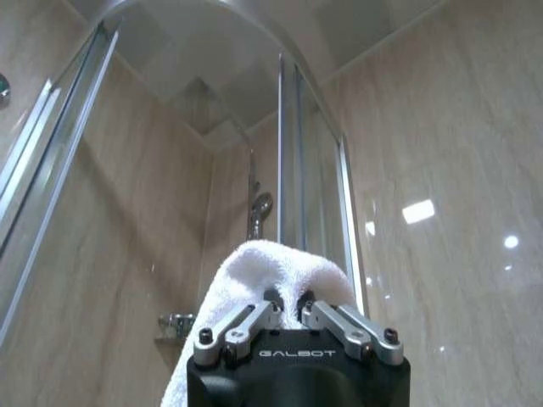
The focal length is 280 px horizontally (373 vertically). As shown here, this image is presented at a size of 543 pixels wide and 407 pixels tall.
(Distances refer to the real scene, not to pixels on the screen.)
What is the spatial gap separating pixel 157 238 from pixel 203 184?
425mm

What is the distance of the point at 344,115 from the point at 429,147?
16.04 inches

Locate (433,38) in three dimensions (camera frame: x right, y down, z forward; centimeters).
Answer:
(67.1, -53.8, 116.5)

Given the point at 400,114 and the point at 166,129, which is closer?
the point at 400,114

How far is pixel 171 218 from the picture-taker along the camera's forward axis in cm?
140.8

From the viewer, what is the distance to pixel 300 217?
73.3 cm

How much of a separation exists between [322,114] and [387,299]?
0.59 m

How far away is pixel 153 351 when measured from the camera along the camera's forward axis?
118.2 cm

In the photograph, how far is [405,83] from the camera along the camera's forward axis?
1.17m

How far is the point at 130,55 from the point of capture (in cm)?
133.8

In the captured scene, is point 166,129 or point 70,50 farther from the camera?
point 166,129

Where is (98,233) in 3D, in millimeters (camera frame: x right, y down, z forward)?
(-714, 79, 1103)

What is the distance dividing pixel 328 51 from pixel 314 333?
1367mm

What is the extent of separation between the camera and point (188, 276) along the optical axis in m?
1.42

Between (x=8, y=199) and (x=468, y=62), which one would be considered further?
(x=468, y=62)

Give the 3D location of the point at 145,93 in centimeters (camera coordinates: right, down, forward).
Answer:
(-69.1, -45.4, 145.4)

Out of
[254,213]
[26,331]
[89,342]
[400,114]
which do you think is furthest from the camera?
[254,213]

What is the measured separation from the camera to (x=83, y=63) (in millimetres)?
773

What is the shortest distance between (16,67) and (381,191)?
1.43 metres

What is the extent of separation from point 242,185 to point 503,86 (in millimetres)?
1149

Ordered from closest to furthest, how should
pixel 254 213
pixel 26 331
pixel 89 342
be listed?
pixel 26 331, pixel 89 342, pixel 254 213

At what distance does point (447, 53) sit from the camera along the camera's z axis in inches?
43.58

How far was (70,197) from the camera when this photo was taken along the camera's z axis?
105.0 cm
